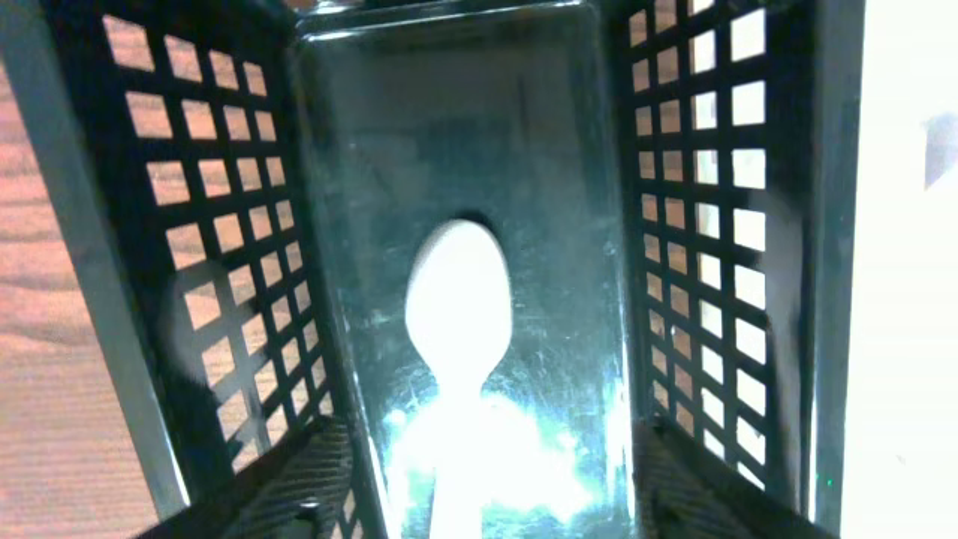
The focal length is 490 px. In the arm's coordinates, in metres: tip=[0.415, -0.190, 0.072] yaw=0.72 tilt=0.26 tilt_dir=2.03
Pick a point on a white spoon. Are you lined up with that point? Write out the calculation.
White spoon: at (457, 297)
Going straight down, the gripper lands at: (467, 344)
Offset right in the image: about -0.003 m
Offset up in the image: about 0.015 m
Image right, in the arm's axes = (cos(yaw), sin(yaw)) = (cos(0.72), sin(0.72)) = (0.752, 0.659)
Image up, in the arm's axes = (-sin(yaw), cos(yaw)) = (-0.659, 0.752)
Move = offset right * image right + offset up * image up = -0.003 * (0.752, 0.659) + 0.015 * (-0.659, 0.752) = (-0.012, 0.009) m
Target = tip + move = (0.415, -0.190) + (-0.012, 0.009) = (0.403, -0.181) m
Distance to move = sqrt((-0.012)^2 + 0.009^2) = 0.015 m
Lined up (within 0.02 m)? 0.015 < 0.02, so yes
